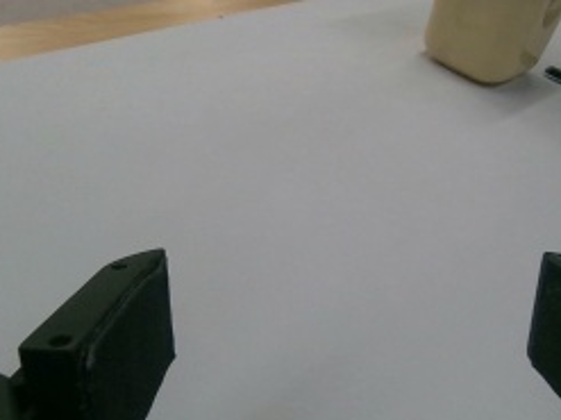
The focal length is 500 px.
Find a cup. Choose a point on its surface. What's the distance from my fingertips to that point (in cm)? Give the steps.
Where the fingertips would meet: pixel (344, 305), depth: about 11.4 cm
Cup: pixel (491, 39), depth: about 37.0 cm
Ahead = object depth - fingertip depth = 37.0 - 11.4 = 25.6 cm
Right of the fingertips: about 13.3 cm
Down from the fingertips: about -18.3 cm
Straight-line distance = sqrt(ahead^2 + right^2 + down^2) = sqrt(25.6^2 + 13.3^2 + (-18.3)^2) = 34.2 cm
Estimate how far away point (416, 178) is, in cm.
29.5
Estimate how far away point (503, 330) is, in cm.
22.2
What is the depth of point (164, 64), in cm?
34.5
